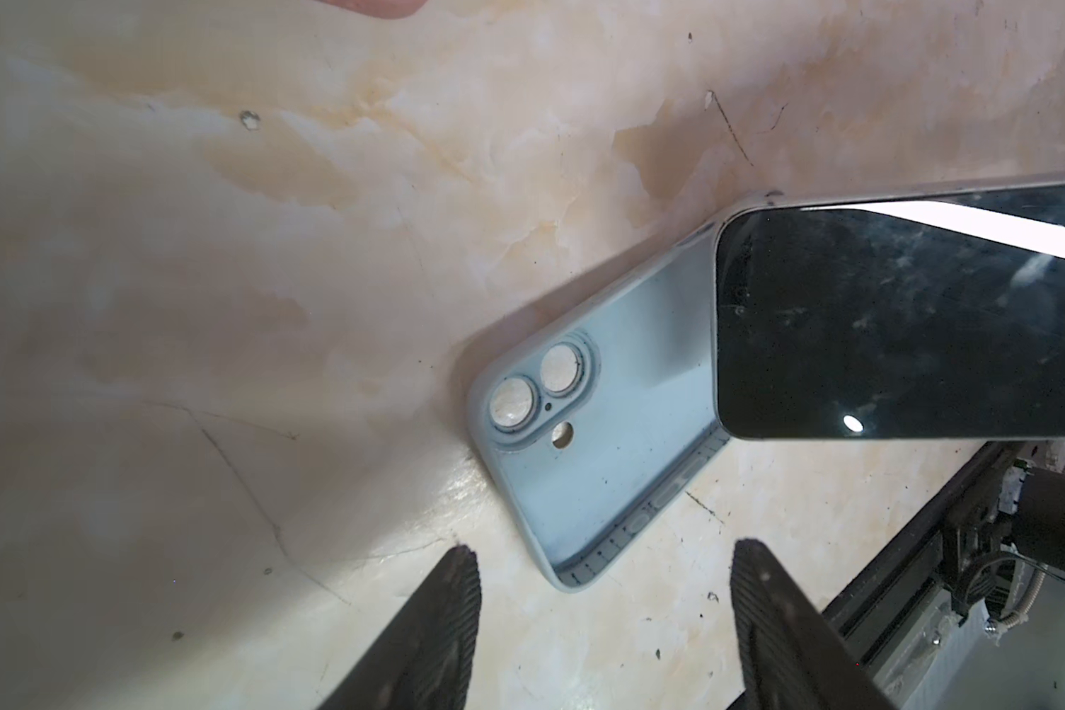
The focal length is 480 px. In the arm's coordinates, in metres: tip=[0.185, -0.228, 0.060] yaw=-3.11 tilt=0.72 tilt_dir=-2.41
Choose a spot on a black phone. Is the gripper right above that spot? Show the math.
Black phone: pixel (945, 328)
Where the gripper would land: (499, 493)
Error right in the image ≈ 0.092 m
Error up in the image ≈ 0.044 m
Image right, in the arm's axes = (cos(yaw), sin(yaw)) = (cos(-3.11), sin(-3.11)) = (-1.000, -0.032)
Image up, in the arm's axes = (-sin(yaw), cos(yaw)) = (0.032, -1.000)
Move = error right * image right + error up * image up = 0.092 * (-1.000, -0.032) + 0.044 * (0.032, -1.000) = (-0.091, -0.047) m
Goal = tip + move = (0.185, -0.228) + (-0.091, -0.047) = (0.094, -0.275) m
Distance to move = sqrt((-0.091)^2 + (-0.047)^2) = 0.102 m
Lined up (within 0.02 m)? 0.102 >= 0.02, so no
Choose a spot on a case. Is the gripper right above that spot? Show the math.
Case: pixel (621, 430)
Where the gripper would land: (499, 493)
Error right in the image ≈ 0.044 m
Error up in the image ≈ 0.010 m
Image right, in the arm's axes = (cos(yaw), sin(yaw)) = (cos(-3.11), sin(-3.11)) = (-1.000, -0.032)
Image up, in the arm's axes = (-sin(yaw), cos(yaw)) = (0.032, -1.000)
Move = error right * image right + error up * image up = 0.044 * (-1.000, -0.032) + 0.010 * (0.032, -1.000) = (-0.044, -0.011) m
Goal = tip + move = (0.185, -0.228) + (-0.044, -0.011) = (0.141, -0.239) m
Distance to move = sqrt((-0.044)^2 + (-0.011)^2) = 0.045 m
Lined up (within 0.02 m)? 0.045 >= 0.02, so no
